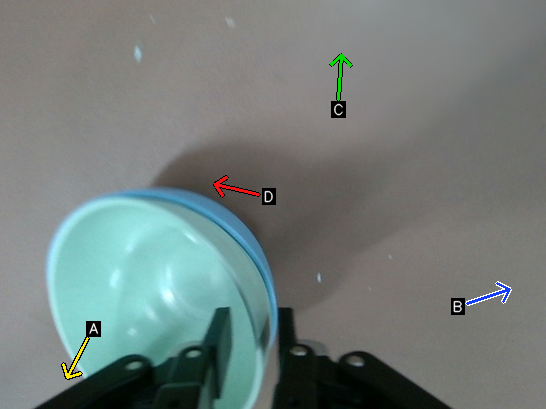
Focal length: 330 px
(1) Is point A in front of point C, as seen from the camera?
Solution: No.
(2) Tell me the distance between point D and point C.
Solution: Approximately 10.4 cm.
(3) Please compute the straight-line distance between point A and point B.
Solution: Approximately 33.9 cm.
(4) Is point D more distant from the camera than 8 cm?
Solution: Yes.
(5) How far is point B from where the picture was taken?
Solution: Approximately 20.2 cm.
